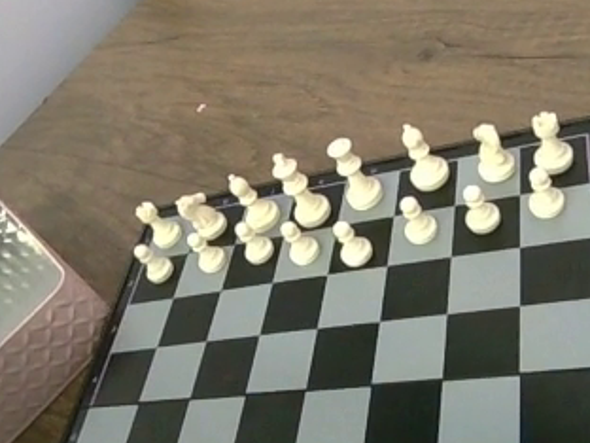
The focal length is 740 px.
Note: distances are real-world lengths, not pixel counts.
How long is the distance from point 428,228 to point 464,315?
0.053m

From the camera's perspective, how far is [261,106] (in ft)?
1.731

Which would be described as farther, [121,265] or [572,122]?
[121,265]

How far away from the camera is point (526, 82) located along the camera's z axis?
418 millimetres

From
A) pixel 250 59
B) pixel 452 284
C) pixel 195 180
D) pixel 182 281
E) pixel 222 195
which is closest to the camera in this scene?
pixel 452 284

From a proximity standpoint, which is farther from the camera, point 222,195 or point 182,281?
point 222,195

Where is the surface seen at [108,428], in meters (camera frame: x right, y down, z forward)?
(-0.093, 0.103, 0.366)

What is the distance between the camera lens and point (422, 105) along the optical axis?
44.8cm

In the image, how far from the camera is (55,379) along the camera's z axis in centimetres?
42.0

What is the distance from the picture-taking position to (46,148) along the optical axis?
2.090 feet

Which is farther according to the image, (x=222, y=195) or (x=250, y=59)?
(x=250, y=59)

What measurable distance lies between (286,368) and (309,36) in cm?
30.3

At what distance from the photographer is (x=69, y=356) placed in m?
0.421

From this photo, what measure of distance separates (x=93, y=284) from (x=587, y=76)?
32.2 cm

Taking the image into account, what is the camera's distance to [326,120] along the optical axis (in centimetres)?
48.3

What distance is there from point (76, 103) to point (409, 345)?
458mm

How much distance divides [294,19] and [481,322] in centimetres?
35.5

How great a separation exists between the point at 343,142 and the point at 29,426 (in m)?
0.240

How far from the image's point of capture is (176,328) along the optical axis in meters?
0.391

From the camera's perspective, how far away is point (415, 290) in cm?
33.4

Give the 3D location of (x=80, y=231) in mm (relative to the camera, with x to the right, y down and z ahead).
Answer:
(-151, 8, 528)

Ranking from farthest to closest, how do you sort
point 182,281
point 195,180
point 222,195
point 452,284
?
1. point 195,180
2. point 222,195
3. point 182,281
4. point 452,284

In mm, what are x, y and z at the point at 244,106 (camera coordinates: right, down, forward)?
(-35, -81, 538)
